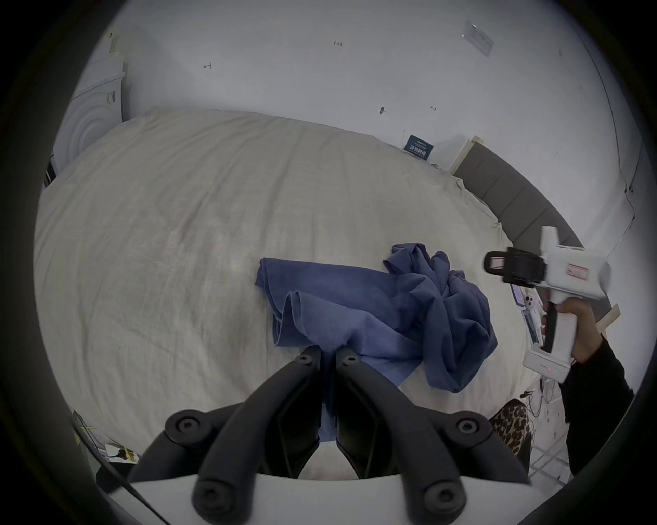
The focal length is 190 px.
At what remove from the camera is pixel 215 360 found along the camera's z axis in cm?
16.0

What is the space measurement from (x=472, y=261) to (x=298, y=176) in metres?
0.483

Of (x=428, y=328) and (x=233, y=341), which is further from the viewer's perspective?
(x=428, y=328)

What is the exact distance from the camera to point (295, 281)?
0.224 meters

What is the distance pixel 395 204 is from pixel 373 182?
0.093 meters

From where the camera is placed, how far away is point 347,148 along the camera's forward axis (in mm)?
621

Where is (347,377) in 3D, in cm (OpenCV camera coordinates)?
(0.8, 5.1, 7.6)

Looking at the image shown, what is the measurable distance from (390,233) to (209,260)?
12.62 inches

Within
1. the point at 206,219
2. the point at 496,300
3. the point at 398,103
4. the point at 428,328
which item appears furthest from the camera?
the point at 398,103

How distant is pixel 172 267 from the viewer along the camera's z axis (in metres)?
0.196

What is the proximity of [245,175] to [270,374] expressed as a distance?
1.164 ft

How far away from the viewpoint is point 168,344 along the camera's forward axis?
0.483 feet

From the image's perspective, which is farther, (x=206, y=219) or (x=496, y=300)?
(x=496, y=300)

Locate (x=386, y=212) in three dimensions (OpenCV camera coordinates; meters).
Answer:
(0.129, -0.114, 0.412)

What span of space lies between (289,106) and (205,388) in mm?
1128

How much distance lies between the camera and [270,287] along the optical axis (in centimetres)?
21.6

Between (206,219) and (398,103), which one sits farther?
(398,103)

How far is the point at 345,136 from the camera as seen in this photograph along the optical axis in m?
0.746

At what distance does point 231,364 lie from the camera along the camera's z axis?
0.163 m

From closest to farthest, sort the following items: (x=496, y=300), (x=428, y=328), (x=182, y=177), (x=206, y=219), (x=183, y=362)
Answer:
1. (x=183, y=362)
2. (x=428, y=328)
3. (x=206, y=219)
4. (x=182, y=177)
5. (x=496, y=300)

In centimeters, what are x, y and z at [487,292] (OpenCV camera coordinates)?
(38.9, 7.3, 37.1)

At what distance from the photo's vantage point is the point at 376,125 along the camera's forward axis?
870 millimetres

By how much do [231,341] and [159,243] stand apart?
0.589 ft
